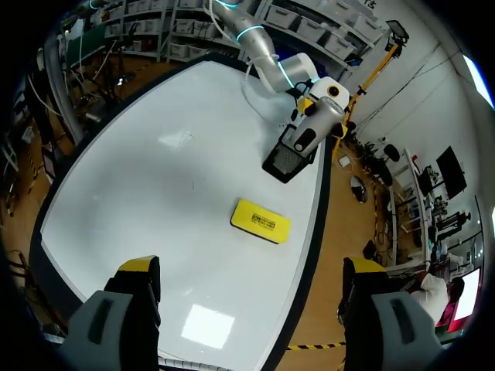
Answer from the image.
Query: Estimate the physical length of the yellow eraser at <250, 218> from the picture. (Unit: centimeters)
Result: 10.8 cm
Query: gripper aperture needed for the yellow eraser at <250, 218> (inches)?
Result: 2.0 in
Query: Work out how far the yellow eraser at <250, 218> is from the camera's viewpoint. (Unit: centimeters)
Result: 28.9 cm
